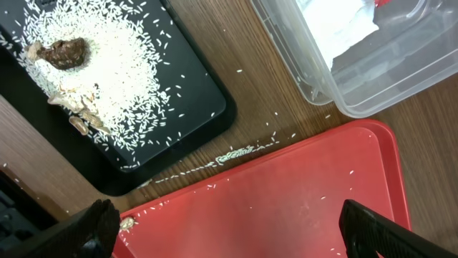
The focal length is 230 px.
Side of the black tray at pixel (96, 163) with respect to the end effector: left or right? Confirmed: left.
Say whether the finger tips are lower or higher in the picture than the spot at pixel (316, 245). In the picture, the finger tips appear higher than the spot at pixel (316, 245).
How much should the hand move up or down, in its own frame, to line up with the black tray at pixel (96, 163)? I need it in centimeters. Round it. The up/down move of the end effector in its own frame that lines it up with the black tray at pixel (96, 163) is 9 centimeters down.
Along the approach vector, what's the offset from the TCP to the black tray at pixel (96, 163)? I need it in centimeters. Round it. The black tray at pixel (96, 163) is 16 centimeters ahead.
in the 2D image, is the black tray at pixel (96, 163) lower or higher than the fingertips The black tray at pixel (96, 163) is higher in the 2D image.
